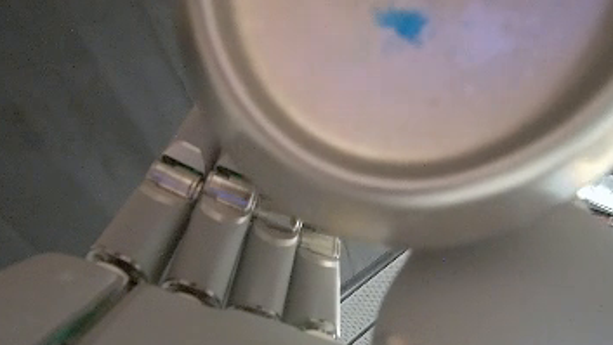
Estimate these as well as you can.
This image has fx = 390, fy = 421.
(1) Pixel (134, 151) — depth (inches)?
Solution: I'd say 22.0 inches.
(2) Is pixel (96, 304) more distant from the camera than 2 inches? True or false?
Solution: True
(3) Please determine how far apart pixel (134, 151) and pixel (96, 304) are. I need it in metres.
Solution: Around 0.537 metres.
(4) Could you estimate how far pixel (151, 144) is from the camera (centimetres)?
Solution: 57.0 centimetres or so.
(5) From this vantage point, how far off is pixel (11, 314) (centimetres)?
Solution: About 5.8 centimetres from the camera.
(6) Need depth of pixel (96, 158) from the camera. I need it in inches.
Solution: Its depth is about 21.0 inches.
